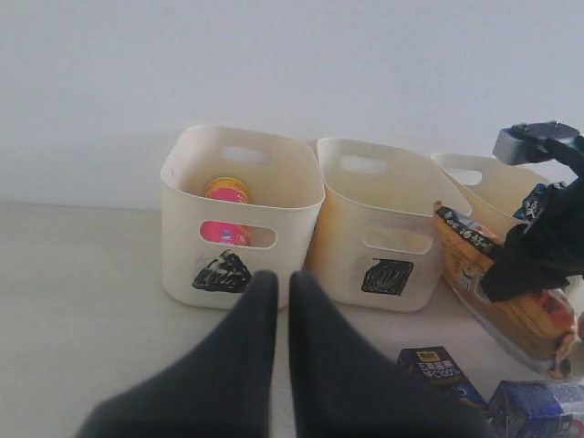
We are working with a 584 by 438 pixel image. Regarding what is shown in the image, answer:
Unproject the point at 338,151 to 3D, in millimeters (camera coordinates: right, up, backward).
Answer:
(74, 72, -687)

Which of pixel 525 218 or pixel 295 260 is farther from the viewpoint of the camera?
pixel 525 218

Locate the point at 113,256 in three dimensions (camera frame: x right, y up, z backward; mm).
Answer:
(-217, -72, -557)

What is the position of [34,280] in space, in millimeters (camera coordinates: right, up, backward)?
(-278, -89, -494)

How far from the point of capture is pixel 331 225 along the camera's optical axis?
50.4cm

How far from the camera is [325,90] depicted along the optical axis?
63.5cm

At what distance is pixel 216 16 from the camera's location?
1.849ft

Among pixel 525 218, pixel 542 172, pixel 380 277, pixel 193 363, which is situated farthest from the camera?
pixel 542 172

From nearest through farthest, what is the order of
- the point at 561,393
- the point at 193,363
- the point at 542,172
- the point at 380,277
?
the point at 193,363, the point at 561,393, the point at 380,277, the point at 542,172

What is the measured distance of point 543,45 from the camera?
0.646 meters

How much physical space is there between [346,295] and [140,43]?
1.317 feet

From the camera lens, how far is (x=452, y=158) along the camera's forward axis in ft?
2.356

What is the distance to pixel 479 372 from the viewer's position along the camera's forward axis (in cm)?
48.1

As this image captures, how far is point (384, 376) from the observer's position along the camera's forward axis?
6.4 centimetres

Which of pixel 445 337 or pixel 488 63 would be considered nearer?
pixel 445 337

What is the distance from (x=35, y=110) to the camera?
23.03 inches

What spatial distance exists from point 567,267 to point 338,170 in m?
0.411

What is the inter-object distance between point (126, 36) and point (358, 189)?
400 mm

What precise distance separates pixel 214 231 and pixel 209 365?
39.3 cm

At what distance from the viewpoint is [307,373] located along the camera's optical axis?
6.7 centimetres

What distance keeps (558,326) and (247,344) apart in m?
0.359

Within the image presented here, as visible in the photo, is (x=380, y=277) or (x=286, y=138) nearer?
(x=380, y=277)

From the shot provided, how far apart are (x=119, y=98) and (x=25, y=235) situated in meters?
0.210
